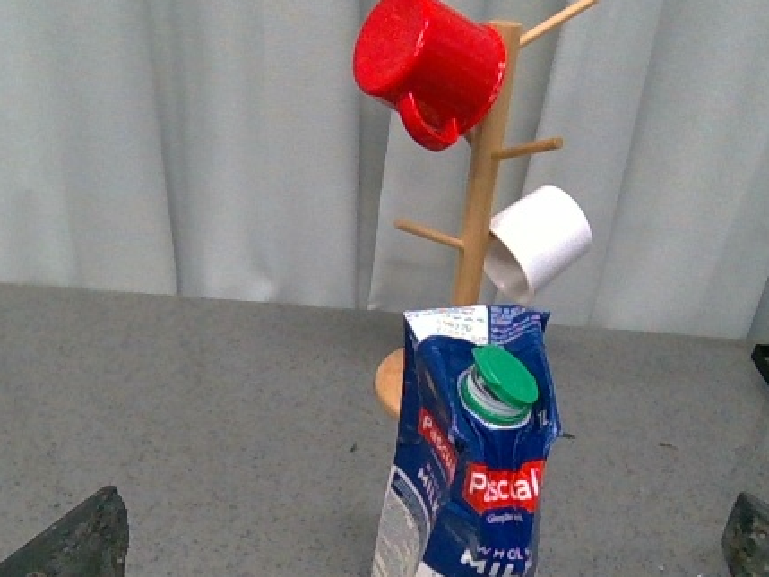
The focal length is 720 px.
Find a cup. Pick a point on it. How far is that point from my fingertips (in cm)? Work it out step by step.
Where the fingertips would meet: at (426, 514), depth ≈ 10.2 cm
Cup: at (540, 233), depth ≈ 53.1 cm
Ahead = object depth - fingertip depth = 53.1 - 10.2 = 42.9 cm
Right of the fingertips ≈ 12.8 cm
Down from the fingertips ≈ -13.0 cm
Straight-line distance = sqrt(ahead^2 + right^2 + down^2) = sqrt(42.9^2 + 12.8^2 + (-13.0)^2) = 46.6 cm
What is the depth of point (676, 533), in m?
0.497
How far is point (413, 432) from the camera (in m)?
0.340
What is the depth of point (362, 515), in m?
0.493
